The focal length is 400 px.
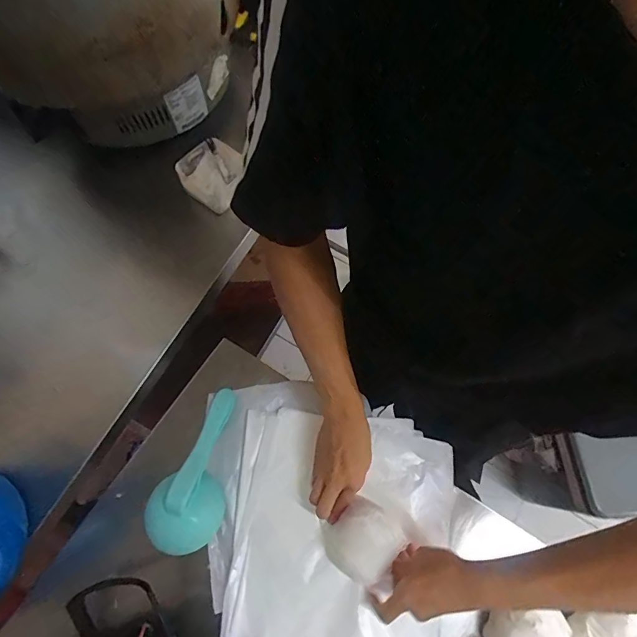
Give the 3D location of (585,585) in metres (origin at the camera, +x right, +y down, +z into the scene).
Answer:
(0.222, 0.222, 0.331)

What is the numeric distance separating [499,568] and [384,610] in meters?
0.147

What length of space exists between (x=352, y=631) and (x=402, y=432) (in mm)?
245

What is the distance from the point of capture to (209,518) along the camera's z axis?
0.509 meters

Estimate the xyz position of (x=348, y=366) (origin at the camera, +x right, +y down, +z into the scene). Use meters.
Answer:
(0.037, 0.059, 0.490)

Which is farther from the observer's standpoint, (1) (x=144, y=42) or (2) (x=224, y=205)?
(2) (x=224, y=205)

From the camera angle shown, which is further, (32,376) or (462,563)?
(32,376)

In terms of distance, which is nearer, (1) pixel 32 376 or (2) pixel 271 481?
(2) pixel 271 481

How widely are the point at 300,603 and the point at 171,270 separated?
0.700 meters

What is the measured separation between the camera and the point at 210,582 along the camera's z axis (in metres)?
0.499

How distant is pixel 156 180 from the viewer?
77.8 cm

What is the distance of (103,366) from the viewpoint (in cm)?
92.3

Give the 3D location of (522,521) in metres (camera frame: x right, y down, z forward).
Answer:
(0.646, 0.644, 1.265)

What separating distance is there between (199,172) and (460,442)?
0.593 m

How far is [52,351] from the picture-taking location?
0.822 meters

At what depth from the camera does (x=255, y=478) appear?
1.768 feet

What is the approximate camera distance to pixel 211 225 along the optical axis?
897mm

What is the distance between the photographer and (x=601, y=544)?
0.342m

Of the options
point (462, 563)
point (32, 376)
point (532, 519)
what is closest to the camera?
point (462, 563)

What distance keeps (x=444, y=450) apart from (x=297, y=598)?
265 mm

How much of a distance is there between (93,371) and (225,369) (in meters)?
0.466

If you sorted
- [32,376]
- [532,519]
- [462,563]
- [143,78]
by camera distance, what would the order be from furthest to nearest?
[532,519]
[32,376]
[143,78]
[462,563]

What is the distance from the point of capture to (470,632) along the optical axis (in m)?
0.482
